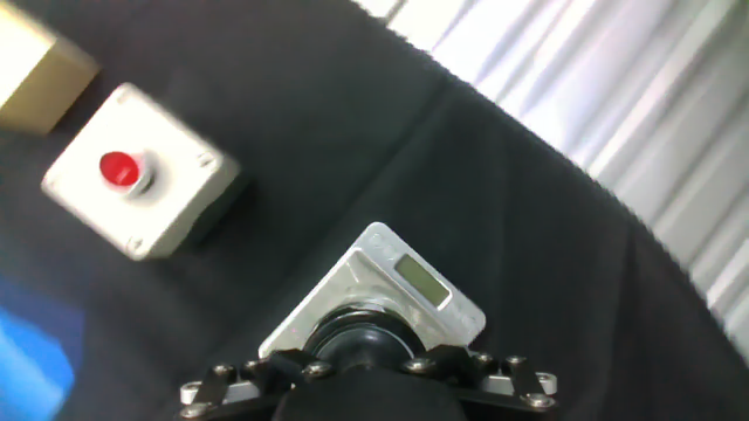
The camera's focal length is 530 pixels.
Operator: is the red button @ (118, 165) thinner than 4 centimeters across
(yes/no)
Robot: Yes.
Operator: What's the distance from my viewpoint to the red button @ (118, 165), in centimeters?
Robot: Around 28.8 centimeters.
